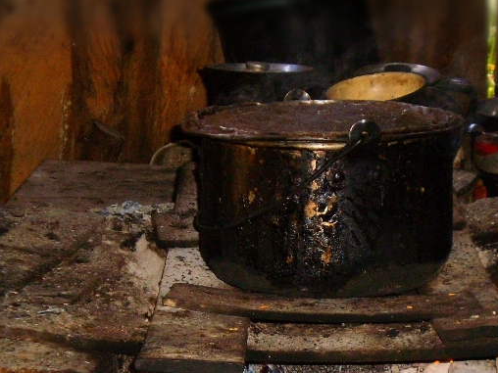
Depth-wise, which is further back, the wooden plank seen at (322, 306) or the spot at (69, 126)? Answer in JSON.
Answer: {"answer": "spot at (69, 126)"}
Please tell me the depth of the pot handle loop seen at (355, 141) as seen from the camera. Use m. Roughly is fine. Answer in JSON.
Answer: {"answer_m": 1.2}
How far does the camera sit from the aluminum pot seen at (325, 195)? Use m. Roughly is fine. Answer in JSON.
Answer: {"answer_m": 1.2}
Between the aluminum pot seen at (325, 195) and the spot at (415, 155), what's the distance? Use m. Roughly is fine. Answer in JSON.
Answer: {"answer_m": 0.1}
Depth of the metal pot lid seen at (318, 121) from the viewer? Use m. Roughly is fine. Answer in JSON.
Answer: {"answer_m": 1.3}
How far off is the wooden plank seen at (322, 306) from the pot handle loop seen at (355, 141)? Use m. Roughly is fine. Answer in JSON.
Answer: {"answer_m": 0.2}
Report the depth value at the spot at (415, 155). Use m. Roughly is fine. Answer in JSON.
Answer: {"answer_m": 1.2}
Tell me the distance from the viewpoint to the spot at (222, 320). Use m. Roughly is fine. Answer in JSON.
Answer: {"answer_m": 1.3}
